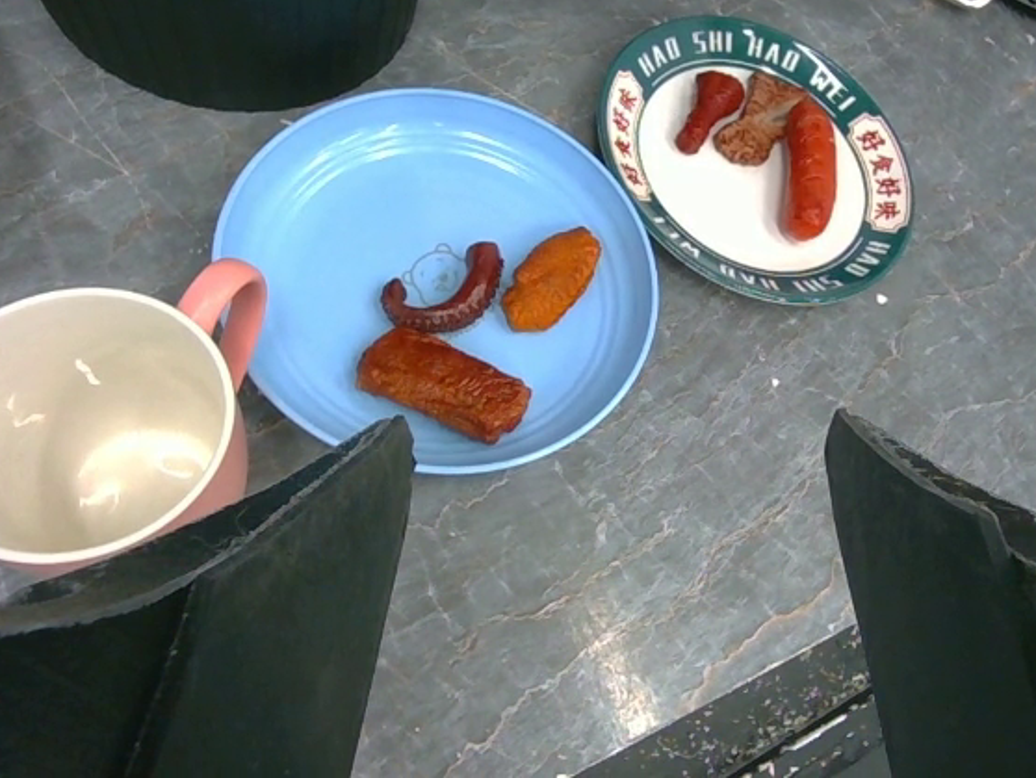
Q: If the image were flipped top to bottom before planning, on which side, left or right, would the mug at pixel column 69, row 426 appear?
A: Left
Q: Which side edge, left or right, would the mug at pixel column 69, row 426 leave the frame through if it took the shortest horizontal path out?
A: Left
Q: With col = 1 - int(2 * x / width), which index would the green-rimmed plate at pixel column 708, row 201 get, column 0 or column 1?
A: Column 0
